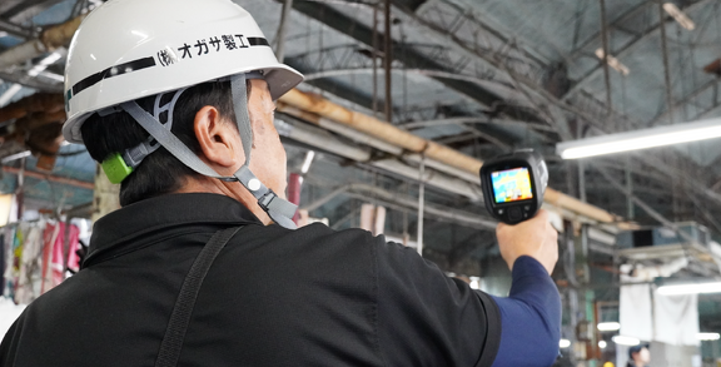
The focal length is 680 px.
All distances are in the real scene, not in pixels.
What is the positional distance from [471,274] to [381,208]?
60.2 ft

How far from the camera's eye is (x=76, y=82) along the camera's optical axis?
1199mm

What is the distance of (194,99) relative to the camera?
3.66 ft

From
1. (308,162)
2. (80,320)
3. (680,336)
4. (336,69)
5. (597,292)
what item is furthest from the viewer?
(597,292)

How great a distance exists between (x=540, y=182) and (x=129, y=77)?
2.96 feet

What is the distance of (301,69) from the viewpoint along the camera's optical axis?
11.4m

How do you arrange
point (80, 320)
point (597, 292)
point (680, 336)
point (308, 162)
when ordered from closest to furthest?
point (80, 320) < point (308, 162) < point (680, 336) < point (597, 292)

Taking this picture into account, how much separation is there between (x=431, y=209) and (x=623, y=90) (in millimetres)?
5178

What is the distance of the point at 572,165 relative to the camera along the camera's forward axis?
53.7 ft

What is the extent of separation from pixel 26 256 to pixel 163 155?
5.84m

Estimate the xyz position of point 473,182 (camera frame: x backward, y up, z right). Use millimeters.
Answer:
(-7790, 13, 1296)

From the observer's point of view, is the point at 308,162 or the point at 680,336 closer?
the point at 308,162

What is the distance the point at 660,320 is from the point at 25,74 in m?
11.9

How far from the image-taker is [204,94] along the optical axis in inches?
44.3

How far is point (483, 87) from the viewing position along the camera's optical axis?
12.7m

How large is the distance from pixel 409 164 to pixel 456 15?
3.99 m

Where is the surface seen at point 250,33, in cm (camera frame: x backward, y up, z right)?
(-124, 27, -20)

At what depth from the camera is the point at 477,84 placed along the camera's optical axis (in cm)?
1258

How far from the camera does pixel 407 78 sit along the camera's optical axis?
480 inches

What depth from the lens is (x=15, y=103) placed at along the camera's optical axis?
619 cm

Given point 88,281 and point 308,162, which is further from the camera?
point 308,162

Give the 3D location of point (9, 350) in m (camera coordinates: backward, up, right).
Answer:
(-1.10, -0.27, -0.57)

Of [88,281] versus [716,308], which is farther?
[716,308]
